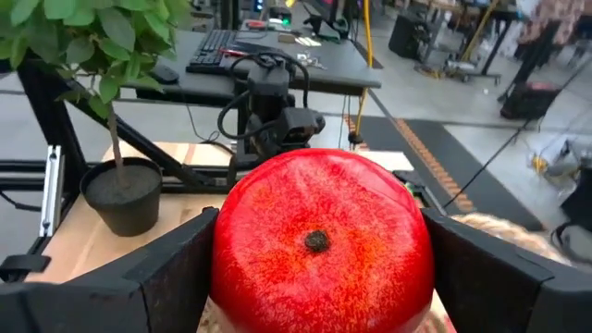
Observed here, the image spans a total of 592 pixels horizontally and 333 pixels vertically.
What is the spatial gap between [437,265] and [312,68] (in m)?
0.84

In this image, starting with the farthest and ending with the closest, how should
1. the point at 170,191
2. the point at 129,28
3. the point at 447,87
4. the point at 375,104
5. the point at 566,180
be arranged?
the point at 447,87 → the point at 375,104 → the point at 566,180 → the point at 170,191 → the point at 129,28

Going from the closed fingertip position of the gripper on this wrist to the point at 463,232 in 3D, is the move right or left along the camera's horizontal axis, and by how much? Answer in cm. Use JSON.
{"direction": "right", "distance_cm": 3.7}

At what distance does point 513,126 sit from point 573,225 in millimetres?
1698

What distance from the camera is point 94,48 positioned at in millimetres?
300

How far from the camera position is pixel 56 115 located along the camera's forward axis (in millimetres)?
479

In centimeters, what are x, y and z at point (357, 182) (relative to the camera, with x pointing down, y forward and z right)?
(0.4, 9.0, 1.9)

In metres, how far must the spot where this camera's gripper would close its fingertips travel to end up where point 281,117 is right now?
0.31

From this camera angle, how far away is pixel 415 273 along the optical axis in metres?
0.08

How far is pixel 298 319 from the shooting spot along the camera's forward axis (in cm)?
7.3

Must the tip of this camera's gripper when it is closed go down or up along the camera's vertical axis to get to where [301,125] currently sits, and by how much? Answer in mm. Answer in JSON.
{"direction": "up", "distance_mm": 76}

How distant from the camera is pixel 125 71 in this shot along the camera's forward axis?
0.33m

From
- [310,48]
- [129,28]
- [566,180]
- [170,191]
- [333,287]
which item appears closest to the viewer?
[333,287]

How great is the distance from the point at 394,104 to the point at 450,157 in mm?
969

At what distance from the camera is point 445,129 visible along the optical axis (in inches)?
114.47

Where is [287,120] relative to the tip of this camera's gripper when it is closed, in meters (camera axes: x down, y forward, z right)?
(-0.082, 0.289, -0.020)

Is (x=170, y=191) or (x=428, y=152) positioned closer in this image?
(x=170, y=191)

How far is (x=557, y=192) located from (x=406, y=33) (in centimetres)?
313.6

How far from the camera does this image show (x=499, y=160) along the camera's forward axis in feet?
8.44

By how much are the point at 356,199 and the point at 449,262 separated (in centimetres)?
3.2

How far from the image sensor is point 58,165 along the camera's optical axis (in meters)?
0.51

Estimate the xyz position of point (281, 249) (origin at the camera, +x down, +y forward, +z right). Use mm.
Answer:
(22, 81, -3)

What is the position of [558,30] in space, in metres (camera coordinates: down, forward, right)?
(-1.498, 3.226, 2.880)

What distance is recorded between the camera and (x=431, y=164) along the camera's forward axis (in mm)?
2376

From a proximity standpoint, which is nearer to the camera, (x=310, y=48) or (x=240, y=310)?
(x=240, y=310)

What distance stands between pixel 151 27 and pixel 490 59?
15.942ft

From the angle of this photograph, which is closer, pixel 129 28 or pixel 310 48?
pixel 129 28
